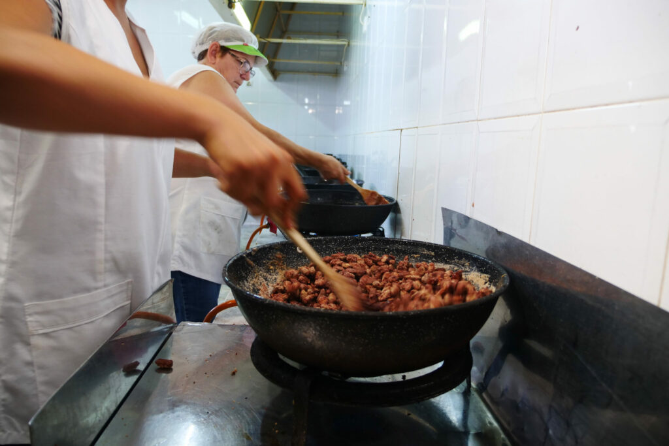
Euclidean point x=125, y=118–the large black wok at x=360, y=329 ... 36.9 centimeters
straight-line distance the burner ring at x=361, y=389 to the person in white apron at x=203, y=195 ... 107.8 centimeters
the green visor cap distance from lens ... 162.3 centimeters
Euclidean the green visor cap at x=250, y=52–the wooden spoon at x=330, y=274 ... 117.4 centimeters
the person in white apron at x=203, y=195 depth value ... 154.1 centimeters
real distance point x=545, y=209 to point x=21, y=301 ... 86.5 centimeters
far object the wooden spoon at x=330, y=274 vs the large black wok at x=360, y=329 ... the wooden spoon
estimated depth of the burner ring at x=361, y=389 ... 62.1 centimeters
